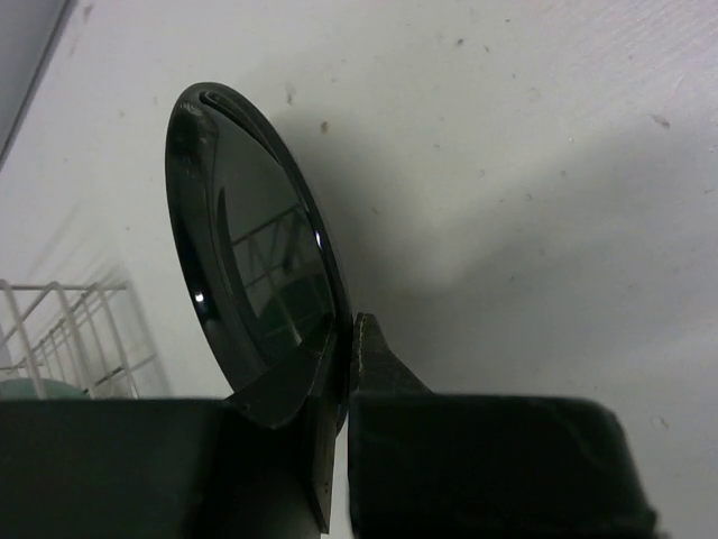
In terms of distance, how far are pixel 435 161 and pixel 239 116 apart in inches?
2.97

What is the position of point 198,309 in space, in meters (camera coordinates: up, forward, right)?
(-0.021, 0.213, -0.077)

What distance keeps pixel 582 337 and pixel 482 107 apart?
0.086 m

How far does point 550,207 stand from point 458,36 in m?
0.069

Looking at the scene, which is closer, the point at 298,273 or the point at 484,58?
the point at 484,58

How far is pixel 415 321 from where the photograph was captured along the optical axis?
0.598ft

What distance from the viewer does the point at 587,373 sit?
0.145m

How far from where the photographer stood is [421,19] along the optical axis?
16.4cm

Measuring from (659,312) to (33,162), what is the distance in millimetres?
497

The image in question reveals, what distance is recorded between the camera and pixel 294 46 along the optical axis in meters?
0.202

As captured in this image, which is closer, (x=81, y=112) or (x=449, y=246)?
(x=449, y=246)

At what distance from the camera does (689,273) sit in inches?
4.90

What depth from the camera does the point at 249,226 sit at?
0.188m

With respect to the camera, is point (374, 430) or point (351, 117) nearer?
point (374, 430)

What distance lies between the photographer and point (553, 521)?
28 millimetres

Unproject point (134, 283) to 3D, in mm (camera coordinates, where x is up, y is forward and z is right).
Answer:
(-13, 324, -165)

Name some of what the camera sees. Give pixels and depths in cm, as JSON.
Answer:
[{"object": "dark plate", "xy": [254, 259], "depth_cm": 19.1}, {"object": "table", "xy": [539, 168], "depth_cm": 14.6}]

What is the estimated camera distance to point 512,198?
0.500 ft
